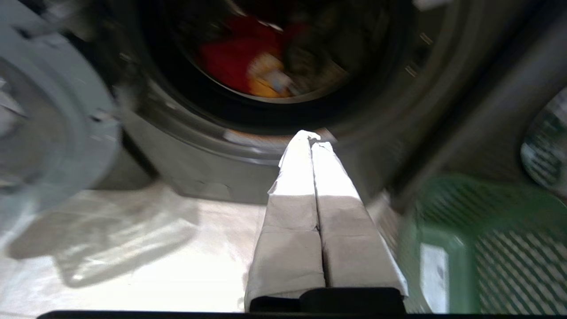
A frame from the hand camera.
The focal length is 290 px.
- Nearer to camera: the spot at (359, 148), or the spot at (472, 301)?
- the spot at (359, 148)
- Camera distance of the spot at (21, 108) in cm?
- 38.1 cm
- Depth check: is the spot at (57, 165) in front of the spot at (242, 151) from the camera's point of view?
- yes
- Roughly how far is the spot at (57, 165) from the spot at (242, 151) in the actual scene in cm?
- 32.4 cm
- How far back from the lens is the spot at (185, 141) in cm?
- 60.0 cm
